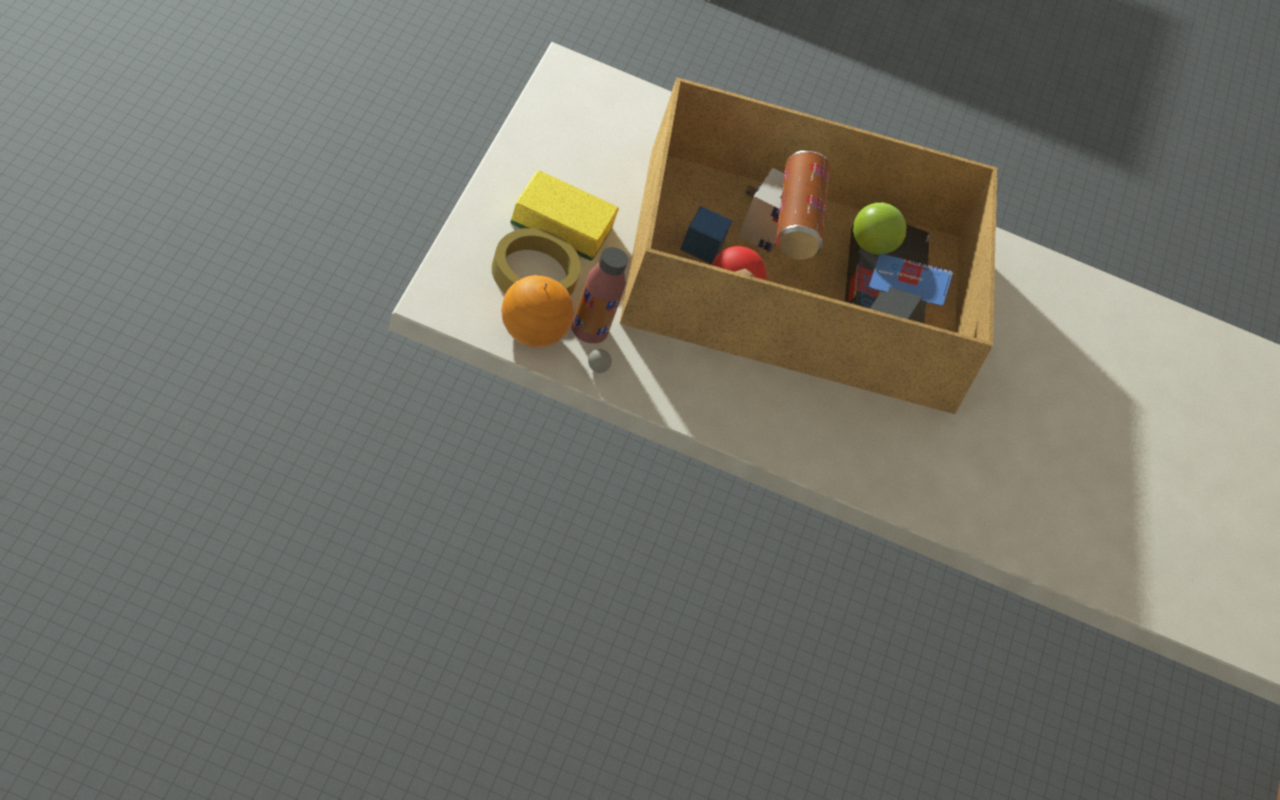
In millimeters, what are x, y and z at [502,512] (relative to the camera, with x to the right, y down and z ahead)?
(-202, 165, 3256)

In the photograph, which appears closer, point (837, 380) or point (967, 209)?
point (837, 380)

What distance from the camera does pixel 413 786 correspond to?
292.5cm

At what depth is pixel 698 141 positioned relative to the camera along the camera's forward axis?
2.68 m

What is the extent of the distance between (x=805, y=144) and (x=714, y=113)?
11.7cm

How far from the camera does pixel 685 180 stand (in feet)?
8.80

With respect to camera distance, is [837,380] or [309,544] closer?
[837,380]

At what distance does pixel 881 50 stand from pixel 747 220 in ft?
5.48

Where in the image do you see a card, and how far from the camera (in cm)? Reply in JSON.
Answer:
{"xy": [911, 278], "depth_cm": 253.4}

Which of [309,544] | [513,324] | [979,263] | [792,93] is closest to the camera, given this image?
[513,324]

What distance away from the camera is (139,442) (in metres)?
3.17

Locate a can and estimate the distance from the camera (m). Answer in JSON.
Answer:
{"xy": [803, 205], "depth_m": 2.528}

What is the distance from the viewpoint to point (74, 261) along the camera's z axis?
11.031 feet

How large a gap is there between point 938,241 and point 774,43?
1481 mm

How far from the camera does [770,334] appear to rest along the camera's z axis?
2.49 metres

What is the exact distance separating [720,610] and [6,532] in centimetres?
101.1

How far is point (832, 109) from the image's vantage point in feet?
13.27

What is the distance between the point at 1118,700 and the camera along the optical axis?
331.7cm

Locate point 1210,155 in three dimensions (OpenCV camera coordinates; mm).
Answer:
(1089, -467, 4239)
